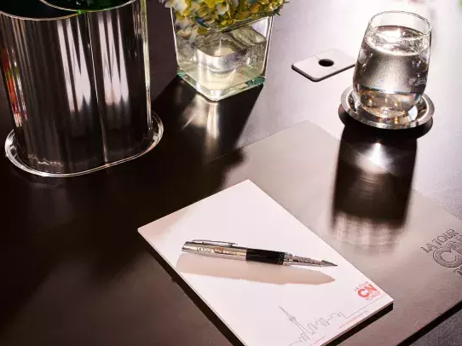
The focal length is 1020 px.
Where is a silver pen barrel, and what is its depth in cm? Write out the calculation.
Location: (216, 250)
Edge pixels: (182, 247), (246, 254)
Size in pixels = sqrt((246 - 182)^2 + (254 - 247)^2) = 64 px
Real size: about 5.8 cm
Distance from the camera = focal length * real size / size in pixels = 1020 * 5.8 / 64 = 92.4 cm
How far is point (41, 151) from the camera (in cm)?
101.3
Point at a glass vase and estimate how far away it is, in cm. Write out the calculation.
Location: (223, 57)
Edge pixels: (178, 66), (268, 47)
Size in pixels = sqrt((268 - 178)^2 + (66 - 47)^2) = 92 px
Real size: about 10.2 cm
Distance from the camera = focal length * real size / size in pixels = 1020 * 10.2 / 92 = 113.1 cm
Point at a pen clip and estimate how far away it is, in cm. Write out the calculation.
Location: (214, 243)
Edge pixels: (191, 241), (235, 245)
Size in pixels = sqrt((235 - 191)^2 + (245 - 241)^2) = 44 px
Real size: about 4.1 cm
Distance from the camera = focal length * real size / size in pixels = 1020 * 4.1 / 44 = 95.0 cm
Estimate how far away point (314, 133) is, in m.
1.107
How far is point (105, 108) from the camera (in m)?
1.012
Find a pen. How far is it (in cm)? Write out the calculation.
Location: (247, 254)
Edge pixels: (184, 245), (334, 264)
Size in pixels = sqrt((334 - 184)^2 + (264 - 245)^2) = 151 px
Real size: about 13.7 cm
Distance from the camera = focal length * real size / size in pixels = 1020 * 13.7 / 151 = 92.5 cm
